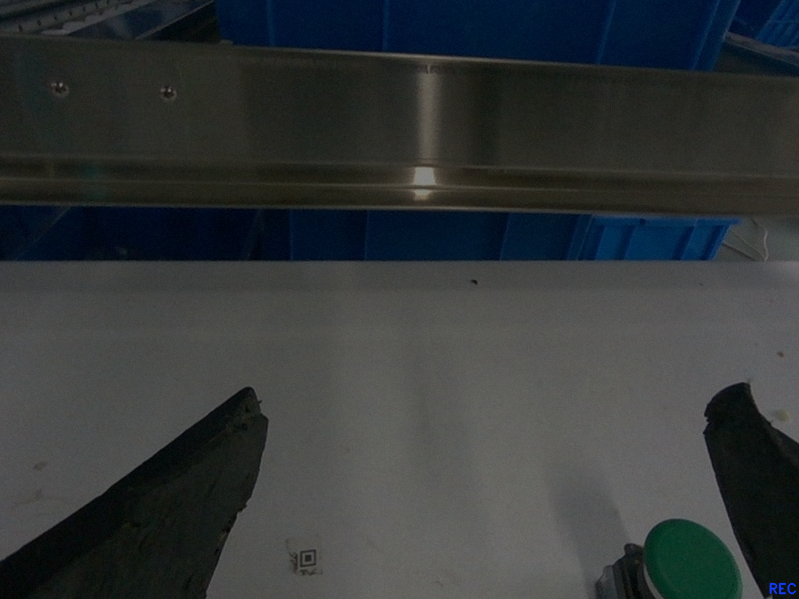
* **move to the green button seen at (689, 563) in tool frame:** 91mm to the right / 128mm down / 52mm forward
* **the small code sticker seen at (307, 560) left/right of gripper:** Left
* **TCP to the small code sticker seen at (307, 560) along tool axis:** 86mm
